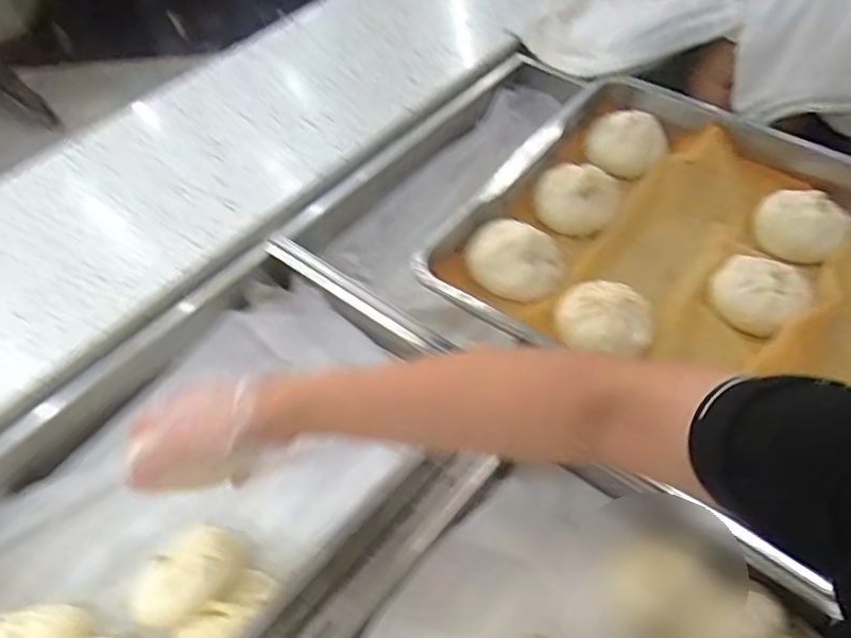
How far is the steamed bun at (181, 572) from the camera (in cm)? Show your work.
Endpoints: (140, 626), (233, 533)
Real span ≈ 10.8 cm
Apparent span = √((233 − 140)² + (626 − 533)²) = 132 px
Focal length ≈ 640 px
Depth = focal length × real span ÷ apparent span = 640 × 10.8 ÷ 132 = 52.4 cm
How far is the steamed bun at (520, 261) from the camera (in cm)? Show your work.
Endpoints: (463, 261), (565, 261)
Real span ≈ 9.9 cm
Apparent span = 565 − 463 = 102 px
Depth = focal length × real span ÷ apparent span = 640 × 9.9 ÷ 102 = 62.1 cm
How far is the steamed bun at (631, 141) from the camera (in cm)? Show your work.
Endpoints: (583, 145), (668, 145)
Real span ≈ 9.7 cm
Apparent span = 668 − 583 = 85 px
Depth = focal length × real span ÷ apparent span = 640 × 9.7 ÷ 85 = 73.0 cm
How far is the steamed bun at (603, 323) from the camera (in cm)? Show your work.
Endpoints: (553, 318), (652, 318)
Real span ≈ 9.1 cm
Apparent span = 652 − 553 = 99 px
Depth = focal length × real span ÷ apparent span = 640 × 9.1 ÷ 99 = 58.8 cm
